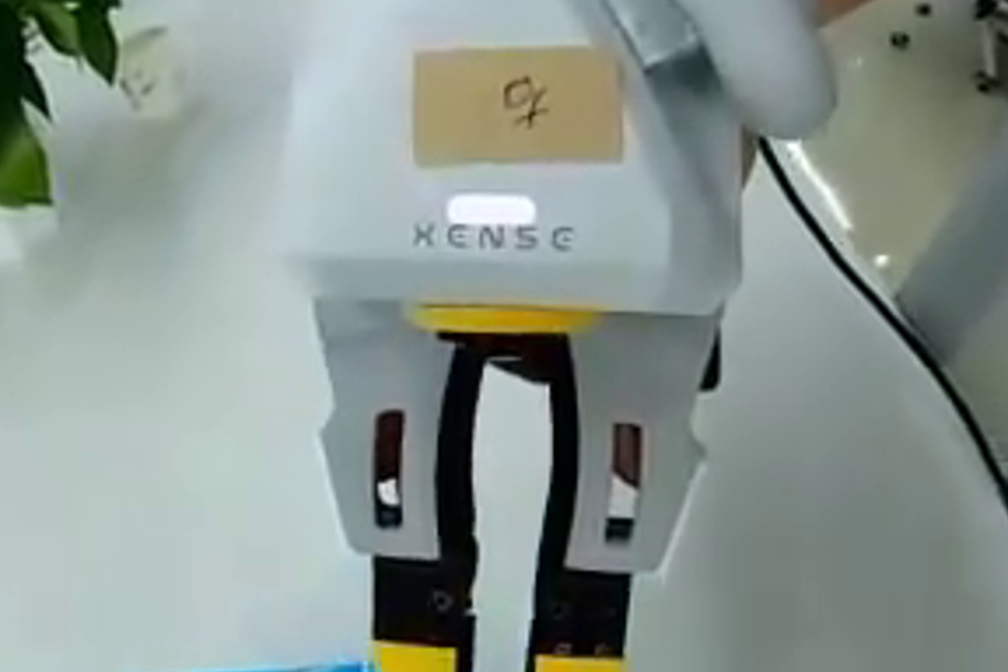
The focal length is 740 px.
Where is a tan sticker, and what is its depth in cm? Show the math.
Position in the image: (484, 103)
Endpoints: (413, 108), (620, 104)
Size in the image = sqrt((620 - 413)^2 + (108 - 104)^2) = 207 px
Real size ≈ 2.5 cm
Distance = focal length * real size / size in the image = 740 * 2.5 / 207 = 8.9 cm
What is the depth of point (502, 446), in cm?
34.2
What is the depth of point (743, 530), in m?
0.291
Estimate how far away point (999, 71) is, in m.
1.763
